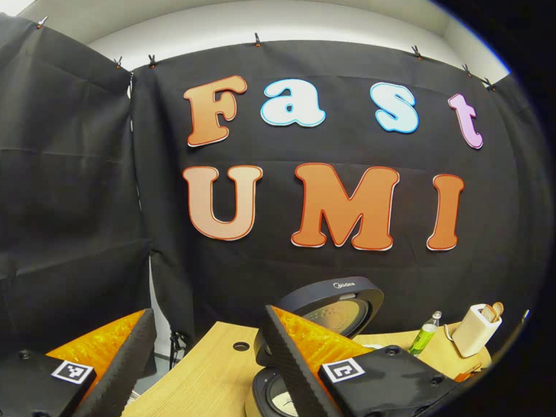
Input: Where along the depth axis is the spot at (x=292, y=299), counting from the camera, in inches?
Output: 11.9
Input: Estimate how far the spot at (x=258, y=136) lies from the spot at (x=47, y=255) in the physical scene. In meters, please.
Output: 0.835
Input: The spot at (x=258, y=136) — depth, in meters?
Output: 0.797
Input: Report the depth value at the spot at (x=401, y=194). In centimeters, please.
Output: 72.6
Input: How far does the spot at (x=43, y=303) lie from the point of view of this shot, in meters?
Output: 0.340
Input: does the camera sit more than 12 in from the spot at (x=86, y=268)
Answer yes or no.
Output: Yes
